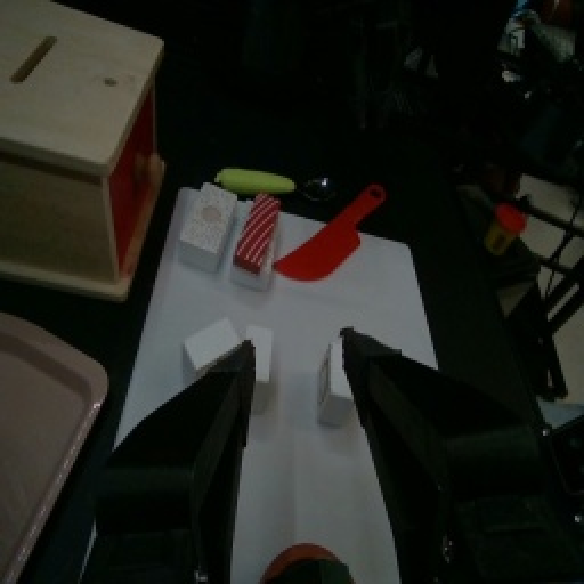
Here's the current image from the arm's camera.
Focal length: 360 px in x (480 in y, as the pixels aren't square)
The point at 213,183 sits 39.9 cm from the camera.
The z-distance from the camera to the point at 388,231 is 43.4 cm.
The camera sees the point at 293,158 at a depth of 46.0 cm.
The range from the camera to the point at 500,363 is 37.0 cm.
In camera coordinates, the point at 404,279 has a depth of 39.5 cm.
The estimated depth of the point at 55,49 from the camera is 26.5 cm.
